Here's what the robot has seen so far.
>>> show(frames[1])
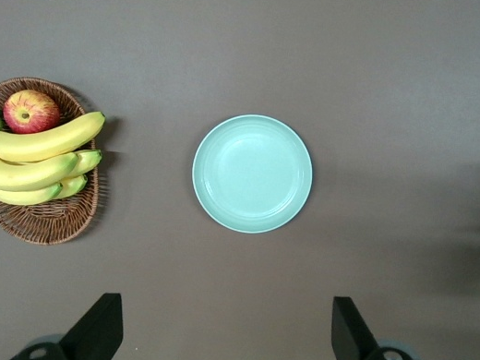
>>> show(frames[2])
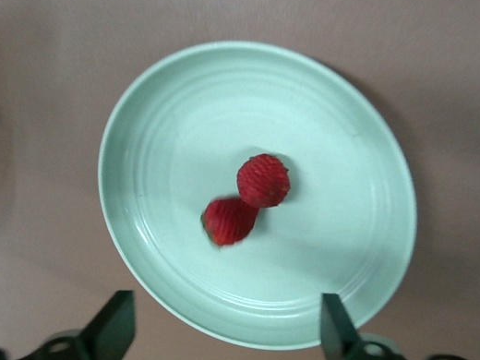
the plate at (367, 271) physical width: 0.196 m.
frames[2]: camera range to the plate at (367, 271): 0.214 m.
